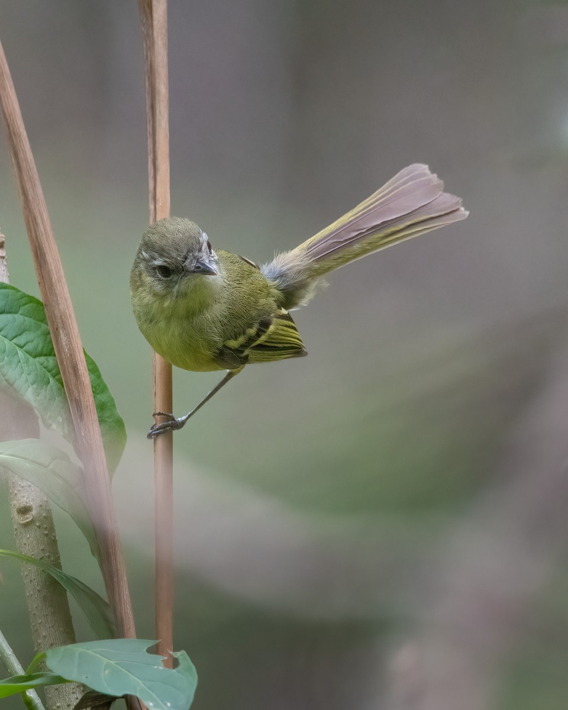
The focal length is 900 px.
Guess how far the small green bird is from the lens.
9.2 inches
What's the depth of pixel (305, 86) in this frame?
10.7 inches
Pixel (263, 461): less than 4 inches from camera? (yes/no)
no
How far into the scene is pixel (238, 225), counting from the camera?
10.6 inches
